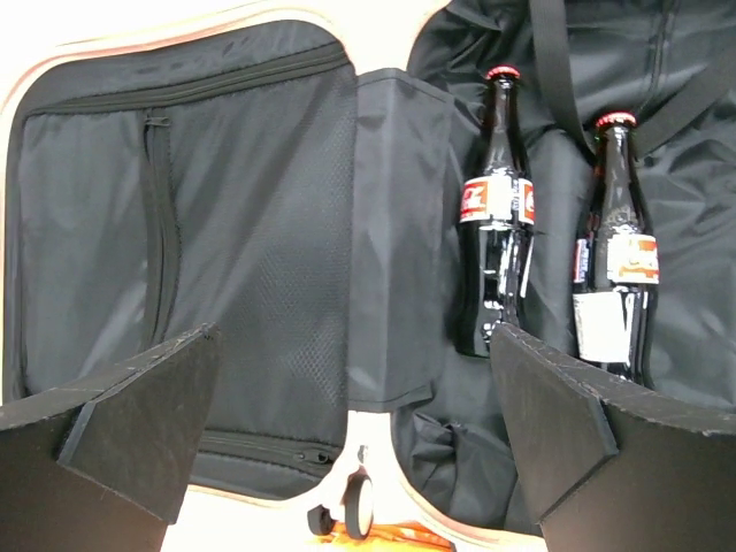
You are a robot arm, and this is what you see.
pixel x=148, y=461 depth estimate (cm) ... 10
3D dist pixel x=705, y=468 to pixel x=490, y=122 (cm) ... 36
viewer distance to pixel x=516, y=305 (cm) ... 36
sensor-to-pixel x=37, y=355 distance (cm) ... 44
